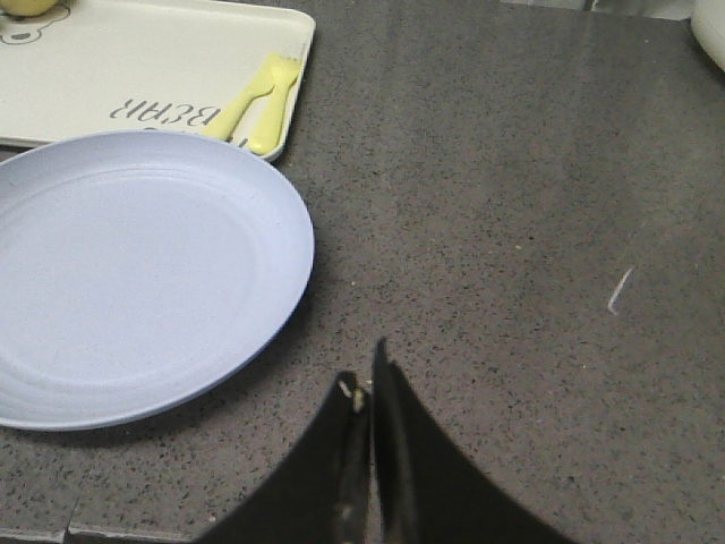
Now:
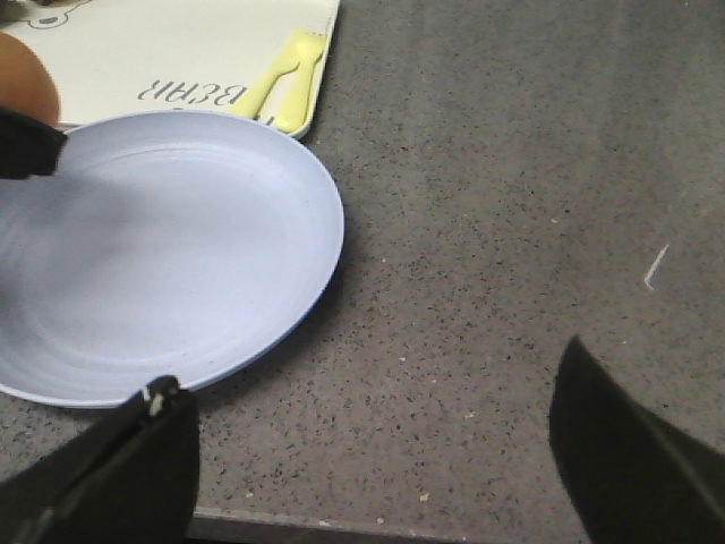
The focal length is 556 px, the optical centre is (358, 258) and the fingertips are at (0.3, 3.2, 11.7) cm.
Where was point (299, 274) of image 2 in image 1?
[268, 297]
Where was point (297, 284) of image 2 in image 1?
[266, 306]
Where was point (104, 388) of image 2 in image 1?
[66, 410]
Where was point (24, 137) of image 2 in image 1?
out of view
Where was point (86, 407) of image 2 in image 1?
[47, 429]
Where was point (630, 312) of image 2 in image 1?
[590, 337]
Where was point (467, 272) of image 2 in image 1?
[434, 296]
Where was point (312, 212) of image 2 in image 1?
[282, 234]
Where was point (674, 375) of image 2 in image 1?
[631, 399]
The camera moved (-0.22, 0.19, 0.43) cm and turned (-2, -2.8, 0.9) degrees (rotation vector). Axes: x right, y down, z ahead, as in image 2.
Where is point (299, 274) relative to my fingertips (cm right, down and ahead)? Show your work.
Match in image 1: (268, 297)
Lens distortion: small
Without the rotation = (268, 297) rotated by (2, 2.8, -0.9) degrees = (296, 279)
Shift in y = 279 - 274 = 5 px, too small to triangulate
Depth by eye ≈ 33.0 cm
Right of the camera = (x - centre x) × depth / focal length = (299 - 358) × 33.0 / 556 = -3.5 cm
Down from the camera = (y - centre y) × depth / focal length = (274 - 258) × 33.0 / 556 = 0.9 cm
Offset = (right, down, depth) - fingertips = (-3.5, 0.9, 33.0) - (0.3, 3.2, 11.7) = (-3.8, -2.3, 21.3) cm
If I closed now, would that point be between the fingertips? no
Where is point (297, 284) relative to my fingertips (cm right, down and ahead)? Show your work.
Match in image 1: (266, 306)
Lens distortion: small
Without the rotation = (266, 306) rotated by (2, 2.8, -0.9) degrees = (295, 287)
Shift in y = 287 - 284 = 3 px, too small to triangulate
Depth by eye ≈ 32.5 cm
Right of the camera = (x - centre x) × depth / focal length = (297 - 358) × 32.5 / 556 = -3.6 cm
Down from the camera = (y - centre y) × depth / focal length = (284 - 258) × 32.5 / 556 = 1.5 cm
Offset = (right, down, depth) - fingertips = (-3.6, 1.5, 32.5) - (0.3, 3.2, 11.7) = (-3.9, -1.7, 20.8) cm
If I closed now, would that point be between the fingertips? no
